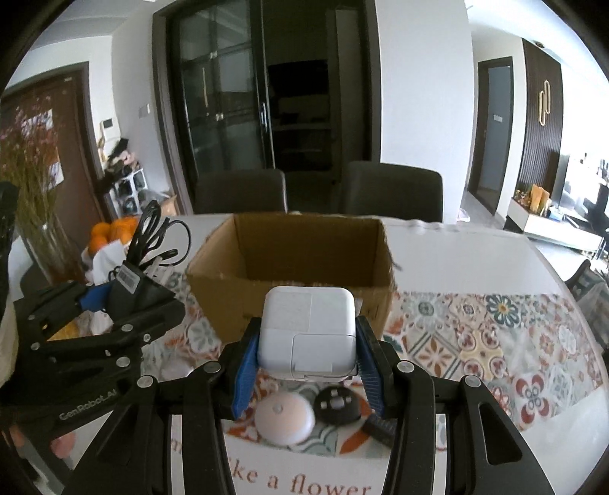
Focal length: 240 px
Question: How much jaw opening does the white charger require, in cm? Reply in plain English.
Answer: I'd estimate 4.2 cm.

Question: which of the cardboard box and the white charger does the camera see from farther away
Reply in plain English.
Answer: the cardboard box

